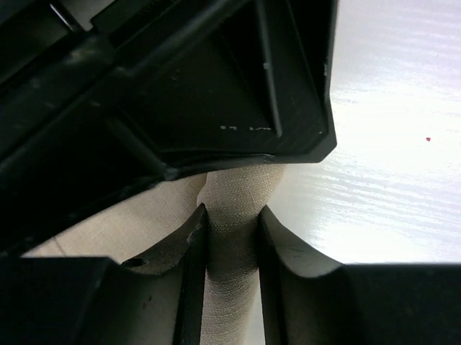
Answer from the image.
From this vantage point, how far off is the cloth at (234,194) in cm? 12.2 centimetres
